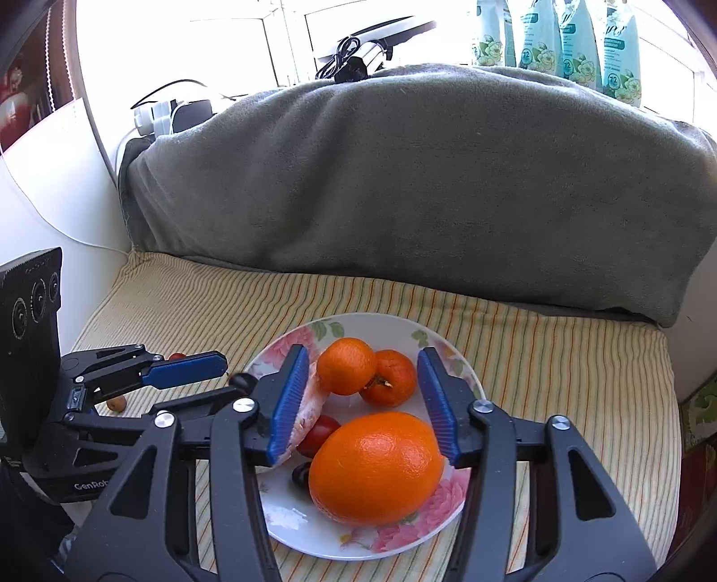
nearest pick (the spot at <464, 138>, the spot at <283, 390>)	the spot at <283, 390>
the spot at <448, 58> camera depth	64.4 centimeters
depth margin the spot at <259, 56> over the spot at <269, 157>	46.2 centimeters
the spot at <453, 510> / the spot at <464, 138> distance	22.2 centimeters
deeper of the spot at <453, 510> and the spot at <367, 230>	the spot at <367, 230>
